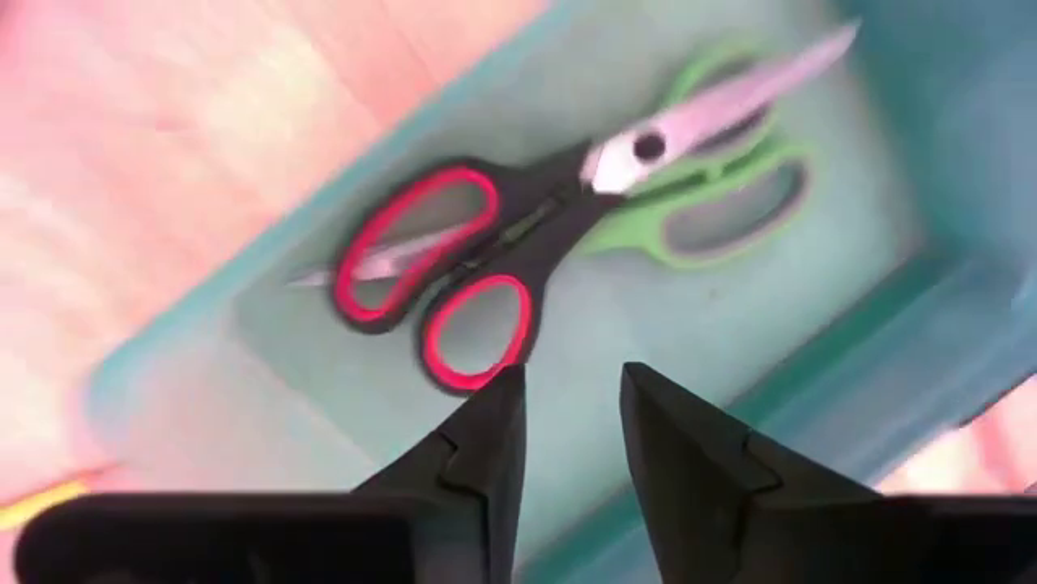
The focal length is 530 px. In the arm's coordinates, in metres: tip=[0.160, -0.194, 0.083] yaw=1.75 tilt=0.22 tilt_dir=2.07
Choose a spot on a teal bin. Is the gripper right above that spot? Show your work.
Teal bin: at (908, 309)
Spot straight below the gripper: (502, 280)
Error right in the picture ~ 0.172 m
Error up in the picture ~ -0.019 m
Picture right, in the arm's axes = (cos(yaw), sin(yaw)) = (cos(1.75), sin(1.75)) = (-0.178, 0.984)
Picture up, in the arm's axes = (-sin(yaw), cos(yaw)) = (-0.984, -0.178)
Move = error right * picture right + error up * picture up = 0.172 * (-0.178, 0.984) + (-0.019) * (-0.984, -0.178) = (-0.012, 0.173) m
Target = tip + move = (0.160, -0.194) + (-0.012, 0.173) = (0.148, -0.021) m
Length of the move = sqrt((-0.012)**2 + 0.173**2) = 0.173 m
Lined up (within 0.02 m)? 0.173 >= 0.02, so no
